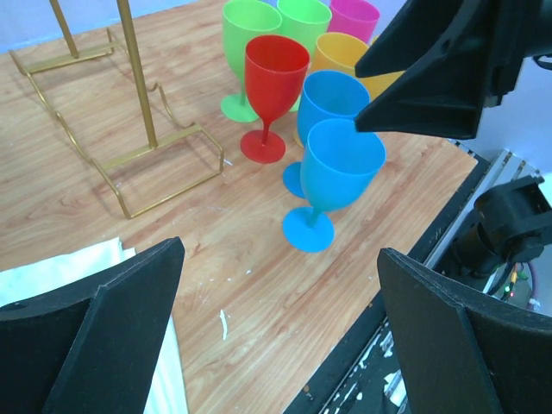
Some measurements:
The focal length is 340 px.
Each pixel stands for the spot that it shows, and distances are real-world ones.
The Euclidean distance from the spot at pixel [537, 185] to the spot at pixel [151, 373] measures 44.3 centimetres.
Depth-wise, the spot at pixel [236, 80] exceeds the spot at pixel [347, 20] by 12.4 centimetres.
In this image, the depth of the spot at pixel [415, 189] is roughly 56.4 centimetres.
